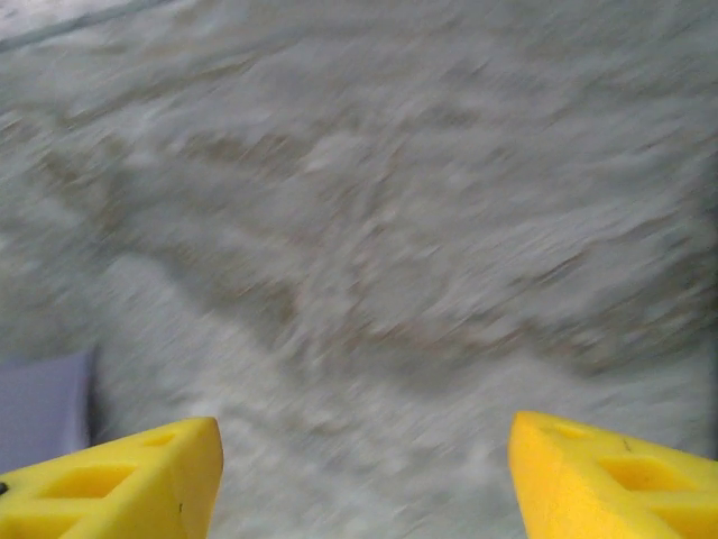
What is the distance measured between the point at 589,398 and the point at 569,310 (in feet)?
0.160

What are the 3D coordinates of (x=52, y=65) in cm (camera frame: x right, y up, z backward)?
(-32.7, 21.6, -45.9)

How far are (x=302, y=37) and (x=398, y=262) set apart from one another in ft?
0.776

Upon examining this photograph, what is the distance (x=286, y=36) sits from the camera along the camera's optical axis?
0.391 m

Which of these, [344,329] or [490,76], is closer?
[344,329]

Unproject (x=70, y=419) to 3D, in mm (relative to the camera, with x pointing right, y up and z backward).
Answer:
(-201, -104, -301)

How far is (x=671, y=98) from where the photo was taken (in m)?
0.284

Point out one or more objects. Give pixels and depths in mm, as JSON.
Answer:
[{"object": "plane", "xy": [44, 409], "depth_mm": 309}]

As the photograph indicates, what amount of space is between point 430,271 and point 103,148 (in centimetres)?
31.9

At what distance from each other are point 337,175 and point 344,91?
7.9 cm

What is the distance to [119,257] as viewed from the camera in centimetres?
34.4

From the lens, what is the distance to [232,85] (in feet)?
1.260

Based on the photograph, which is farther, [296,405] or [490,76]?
[490,76]

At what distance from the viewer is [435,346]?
26.2 cm

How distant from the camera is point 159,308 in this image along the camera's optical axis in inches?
12.52

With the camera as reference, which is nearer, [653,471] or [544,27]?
[653,471]

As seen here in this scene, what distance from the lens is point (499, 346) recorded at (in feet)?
0.831

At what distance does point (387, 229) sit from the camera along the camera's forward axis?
0.976ft
